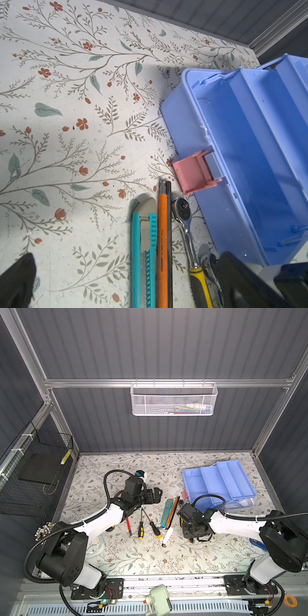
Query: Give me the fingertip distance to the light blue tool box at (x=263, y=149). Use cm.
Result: 27.8 centimeters
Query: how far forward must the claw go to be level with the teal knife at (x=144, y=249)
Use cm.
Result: 8.5 centimeters
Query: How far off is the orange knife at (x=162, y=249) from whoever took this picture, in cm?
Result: 22.8 centimeters
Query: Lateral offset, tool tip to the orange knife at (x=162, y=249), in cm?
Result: right by 4.6 centimeters
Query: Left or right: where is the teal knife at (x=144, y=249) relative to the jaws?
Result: right
